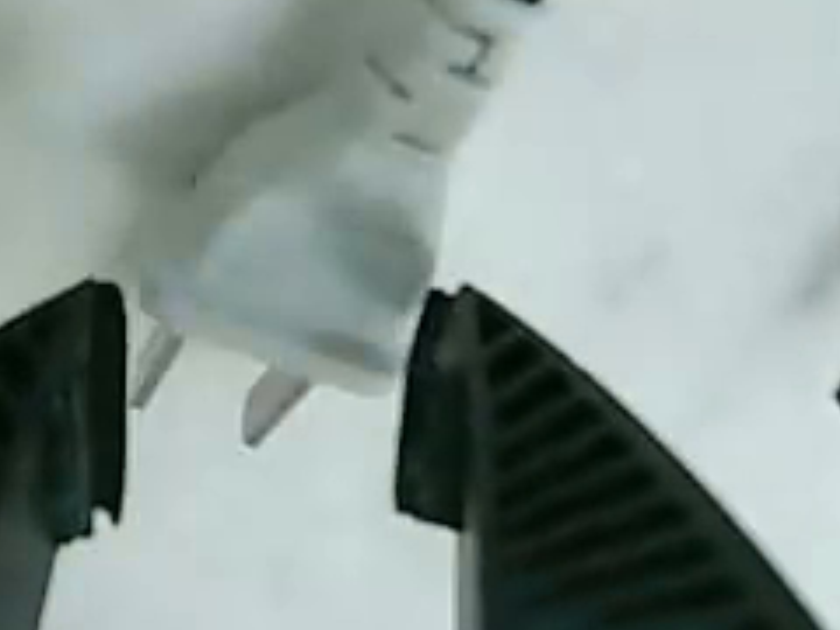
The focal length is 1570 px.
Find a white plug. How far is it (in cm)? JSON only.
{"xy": [292, 260], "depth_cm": 12.7}
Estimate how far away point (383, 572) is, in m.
0.17
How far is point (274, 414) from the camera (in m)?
0.15
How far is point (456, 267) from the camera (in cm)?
14.0
